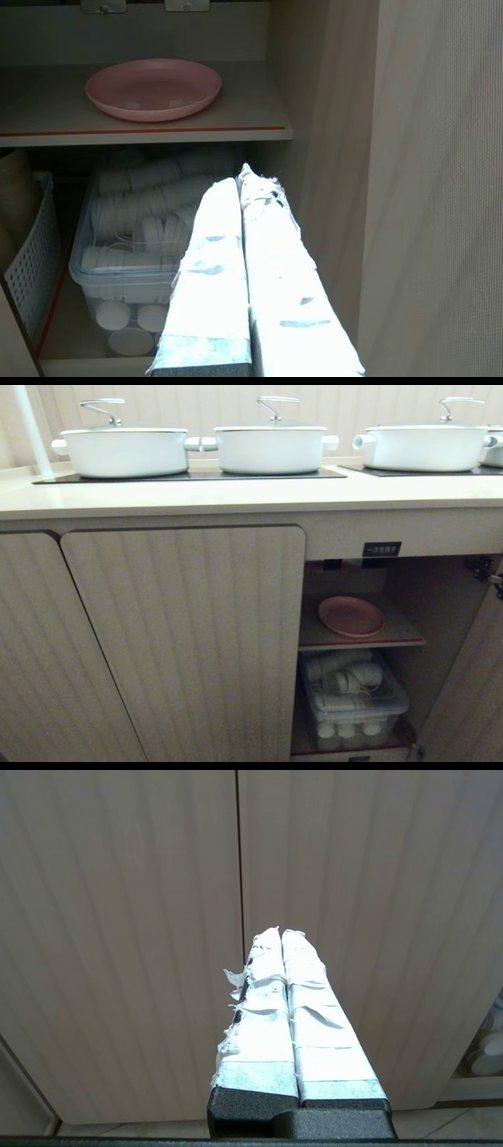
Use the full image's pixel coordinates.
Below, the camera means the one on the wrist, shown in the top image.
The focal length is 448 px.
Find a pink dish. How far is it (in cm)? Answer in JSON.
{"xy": [152, 88], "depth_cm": 70.3}
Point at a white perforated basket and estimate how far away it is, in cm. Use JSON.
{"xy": [35, 268], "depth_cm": 82.5}
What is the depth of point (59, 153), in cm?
101.2
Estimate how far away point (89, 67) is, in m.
0.783
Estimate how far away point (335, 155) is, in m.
0.435
